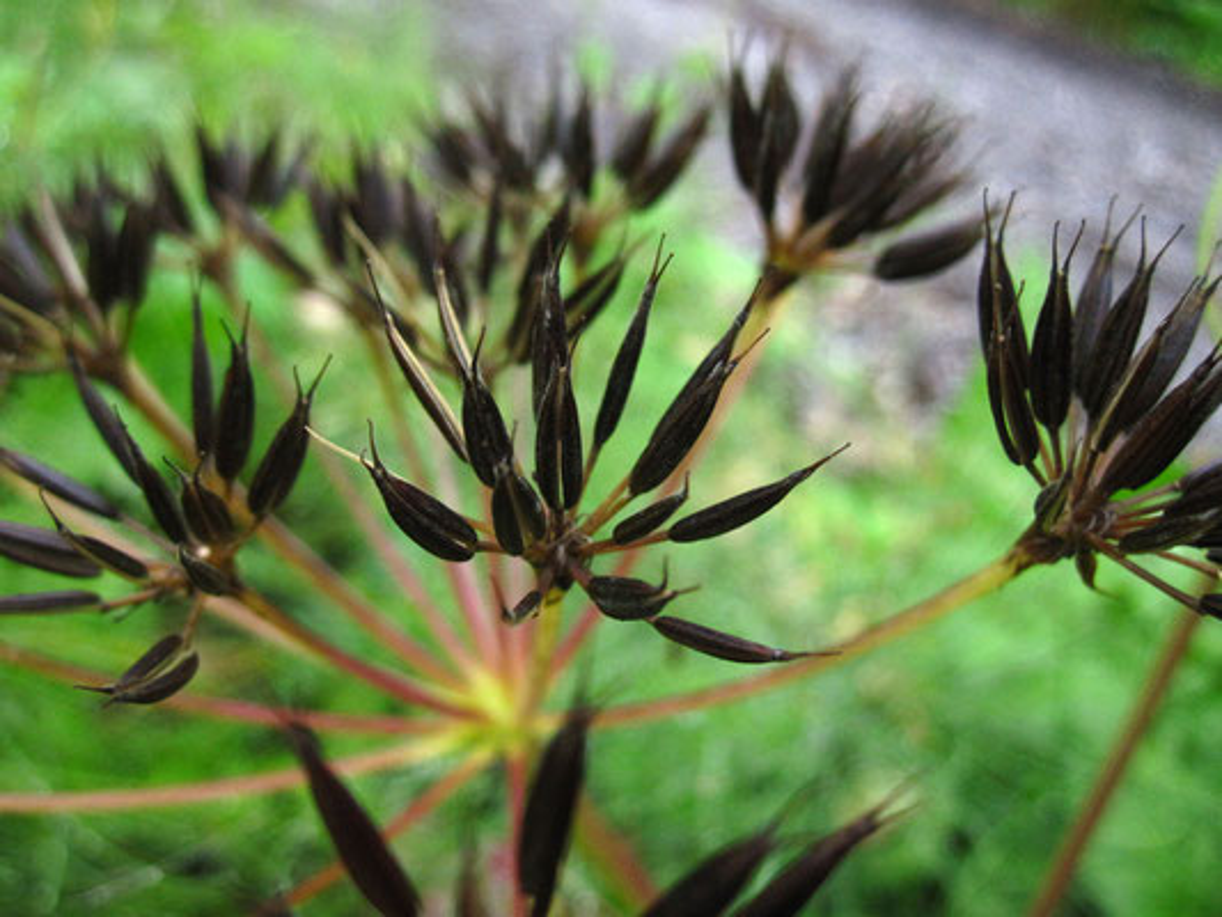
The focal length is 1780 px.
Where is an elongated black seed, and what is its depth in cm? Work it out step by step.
Position in the image: (627, 358)
Opposite edges: (597, 448), (661, 246)
Size in the image = √((661 - 597)² + (448 - 246)²) = 212 px
True size ≈ 2.1 cm
Depth = focal length × true size / size in the image = 1780 × 2.1 / 212 = 17.6 cm
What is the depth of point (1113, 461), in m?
0.173
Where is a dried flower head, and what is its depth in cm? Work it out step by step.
Position in the image: (569, 468)
Opposite edges: (386, 331), (794, 656)
Size in the image = √((794 - 386)² + (656 - 331)²) = 522 px
True size ≈ 4.9 cm
Depth = focal length × true size / size in the image = 1780 × 4.9 / 522 = 16.7 cm
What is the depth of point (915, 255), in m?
0.225
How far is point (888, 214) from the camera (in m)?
0.222
